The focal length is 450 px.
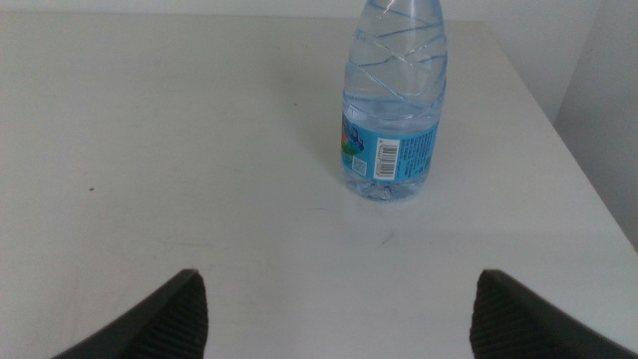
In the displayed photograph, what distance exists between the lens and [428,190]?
0.328 meters

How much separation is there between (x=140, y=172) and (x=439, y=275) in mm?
226

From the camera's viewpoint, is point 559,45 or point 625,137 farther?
point 559,45

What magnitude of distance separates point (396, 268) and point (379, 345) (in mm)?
52

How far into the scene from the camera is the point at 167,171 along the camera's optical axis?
34.1 cm

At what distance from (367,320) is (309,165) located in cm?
14.0

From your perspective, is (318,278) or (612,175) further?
(612,175)

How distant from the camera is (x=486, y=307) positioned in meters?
0.109

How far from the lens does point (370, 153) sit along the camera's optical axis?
11.22 inches

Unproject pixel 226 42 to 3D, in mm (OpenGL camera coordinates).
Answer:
(-105, 155, -516)

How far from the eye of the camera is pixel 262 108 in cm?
41.2

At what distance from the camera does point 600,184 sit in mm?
552

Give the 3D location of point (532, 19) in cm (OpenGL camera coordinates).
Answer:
(27.1, 20.1, -57.4)

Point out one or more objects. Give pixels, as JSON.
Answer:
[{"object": "upright water bottle", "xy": [395, 100]}]

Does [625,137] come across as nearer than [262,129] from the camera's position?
No

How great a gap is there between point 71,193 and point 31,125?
0.108 metres

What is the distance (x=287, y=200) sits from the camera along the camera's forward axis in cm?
31.8

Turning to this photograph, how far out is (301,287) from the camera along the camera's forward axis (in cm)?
26.3
